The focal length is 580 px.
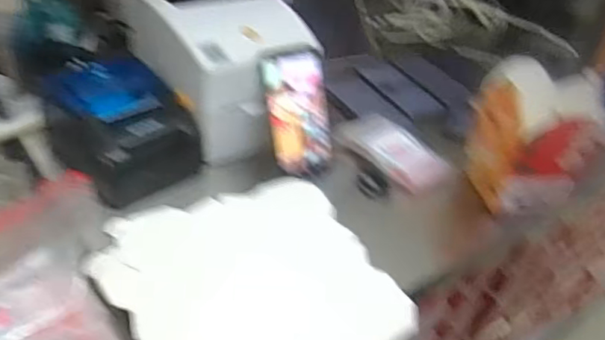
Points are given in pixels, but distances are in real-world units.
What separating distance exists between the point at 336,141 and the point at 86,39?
43.6cm

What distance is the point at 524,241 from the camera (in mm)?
1010

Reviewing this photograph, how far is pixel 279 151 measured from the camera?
2.339 ft

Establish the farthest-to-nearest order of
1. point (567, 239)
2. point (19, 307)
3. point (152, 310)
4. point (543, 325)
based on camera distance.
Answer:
point (543, 325), point (567, 239), point (152, 310), point (19, 307)

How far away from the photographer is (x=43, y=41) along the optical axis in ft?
2.905

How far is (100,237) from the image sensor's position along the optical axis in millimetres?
610

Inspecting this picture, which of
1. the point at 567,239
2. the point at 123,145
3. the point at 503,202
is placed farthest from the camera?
the point at 567,239

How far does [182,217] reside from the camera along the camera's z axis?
0.655 metres

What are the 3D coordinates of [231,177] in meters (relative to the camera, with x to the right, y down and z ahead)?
(-0.088, 0.009, 0.711)

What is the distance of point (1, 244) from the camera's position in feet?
1.913

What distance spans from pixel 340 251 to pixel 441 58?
534 mm

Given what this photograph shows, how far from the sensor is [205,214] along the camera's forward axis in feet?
2.175

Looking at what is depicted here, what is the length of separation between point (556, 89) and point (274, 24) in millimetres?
357

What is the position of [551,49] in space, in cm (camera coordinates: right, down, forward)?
(44.3, -21.4, 103.0)

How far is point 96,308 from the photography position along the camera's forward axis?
49.7 centimetres

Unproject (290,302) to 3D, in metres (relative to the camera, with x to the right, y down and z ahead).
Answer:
(-0.012, 0.133, 0.581)

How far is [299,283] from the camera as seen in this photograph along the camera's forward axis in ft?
1.964

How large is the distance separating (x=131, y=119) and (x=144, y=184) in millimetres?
82

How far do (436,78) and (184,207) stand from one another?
0.517m

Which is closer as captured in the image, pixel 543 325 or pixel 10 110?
pixel 10 110

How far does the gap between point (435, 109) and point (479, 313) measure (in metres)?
0.410

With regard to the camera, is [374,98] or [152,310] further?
[374,98]

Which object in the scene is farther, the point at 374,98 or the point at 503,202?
the point at 374,98
